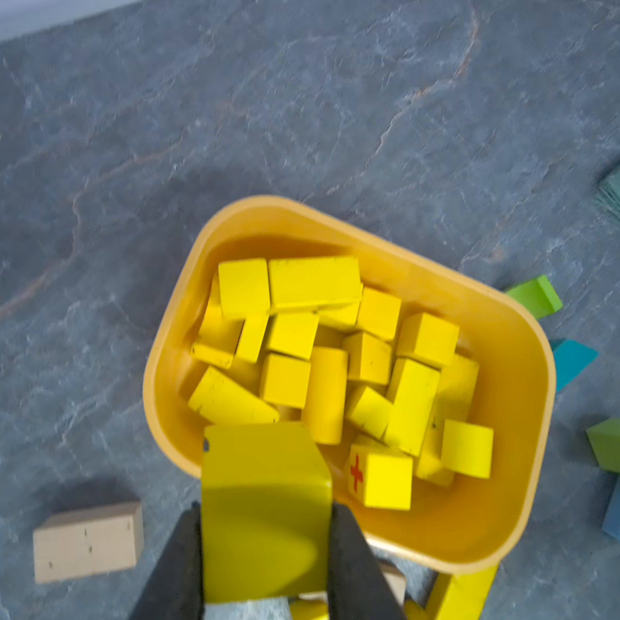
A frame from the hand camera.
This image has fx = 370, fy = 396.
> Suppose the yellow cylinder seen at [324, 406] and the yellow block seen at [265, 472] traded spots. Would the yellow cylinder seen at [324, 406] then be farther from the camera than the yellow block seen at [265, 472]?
no
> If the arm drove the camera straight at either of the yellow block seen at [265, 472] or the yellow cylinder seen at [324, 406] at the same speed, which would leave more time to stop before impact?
the yellow cylinder
